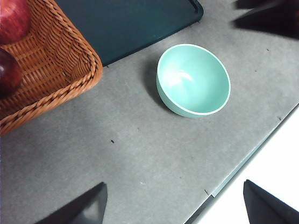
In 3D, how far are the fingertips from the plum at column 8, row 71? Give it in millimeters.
257 mm
